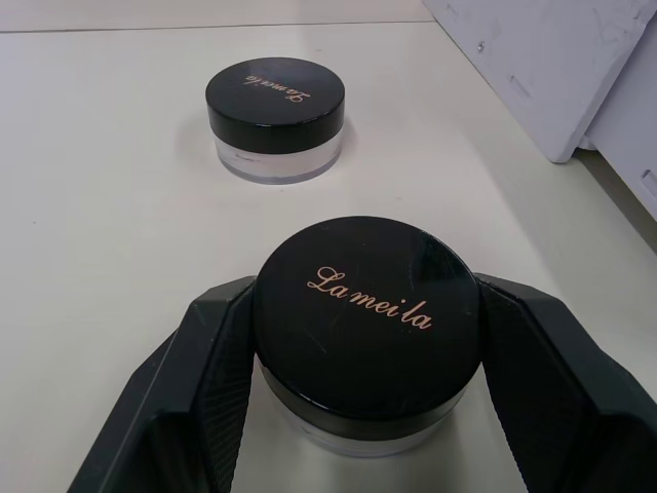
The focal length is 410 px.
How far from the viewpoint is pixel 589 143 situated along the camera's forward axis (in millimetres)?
162

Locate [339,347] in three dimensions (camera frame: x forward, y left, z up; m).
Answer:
(0.076, -0.003, -0.020)

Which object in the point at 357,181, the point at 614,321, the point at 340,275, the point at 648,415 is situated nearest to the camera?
the point at 648,415

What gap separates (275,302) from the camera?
8.4 centimetres

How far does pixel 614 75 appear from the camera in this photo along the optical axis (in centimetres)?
13.9

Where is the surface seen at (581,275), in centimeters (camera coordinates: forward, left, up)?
(13.0, -8.4, -1.1)

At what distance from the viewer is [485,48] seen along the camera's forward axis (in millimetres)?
217

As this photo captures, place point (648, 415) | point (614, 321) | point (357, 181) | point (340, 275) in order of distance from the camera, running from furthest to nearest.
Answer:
point (357, 181) → point (614, 321) → point (340, 275) → point (648, 415)

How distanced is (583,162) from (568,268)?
6.5 centimetres

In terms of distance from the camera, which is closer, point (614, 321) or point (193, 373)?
point (193, 373)

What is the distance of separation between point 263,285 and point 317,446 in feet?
0.133

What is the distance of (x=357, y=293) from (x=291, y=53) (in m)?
0.207

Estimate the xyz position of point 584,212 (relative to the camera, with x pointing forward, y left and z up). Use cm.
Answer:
(15.0, -9.8, 1.2)

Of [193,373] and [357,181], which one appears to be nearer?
[193,373]

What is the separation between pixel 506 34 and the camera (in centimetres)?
19.5

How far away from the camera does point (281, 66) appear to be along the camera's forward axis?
168 mm

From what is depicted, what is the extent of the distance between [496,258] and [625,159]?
0.209 ft

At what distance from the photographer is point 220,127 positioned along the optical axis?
150mm

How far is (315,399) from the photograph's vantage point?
7.1 cm

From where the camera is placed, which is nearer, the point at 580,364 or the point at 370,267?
the point at 580,364

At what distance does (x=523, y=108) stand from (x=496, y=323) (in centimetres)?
14.9

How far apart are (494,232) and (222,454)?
11.7cm

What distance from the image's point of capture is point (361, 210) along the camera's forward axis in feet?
0.497
